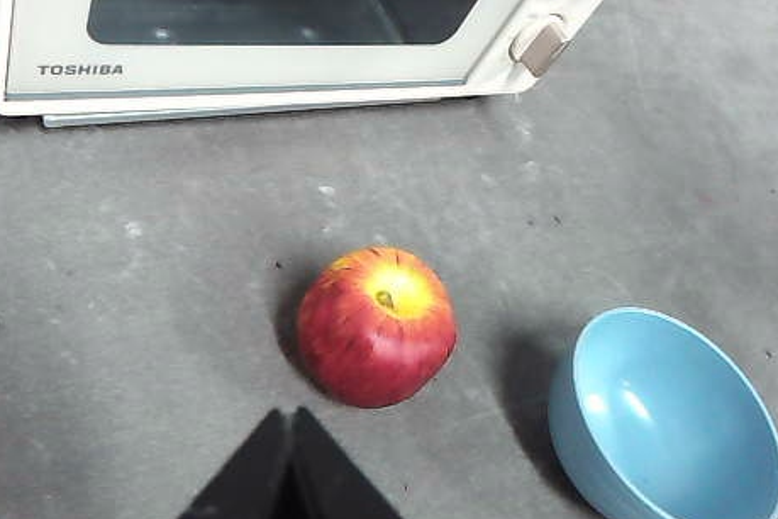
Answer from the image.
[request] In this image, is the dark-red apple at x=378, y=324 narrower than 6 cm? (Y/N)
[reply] N
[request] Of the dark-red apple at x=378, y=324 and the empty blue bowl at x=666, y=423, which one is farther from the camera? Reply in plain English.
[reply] I'd go with the empty blue bowl.
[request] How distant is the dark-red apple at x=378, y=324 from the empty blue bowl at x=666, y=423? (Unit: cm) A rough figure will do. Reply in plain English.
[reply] My estimate is 20 cm.
